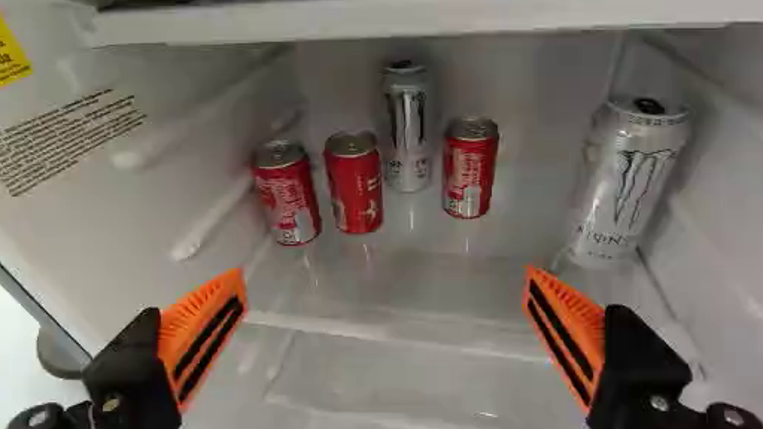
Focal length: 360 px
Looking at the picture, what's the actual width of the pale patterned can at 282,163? 52 millimeters
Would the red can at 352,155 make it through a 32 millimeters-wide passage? no
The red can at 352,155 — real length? 110 millimeters
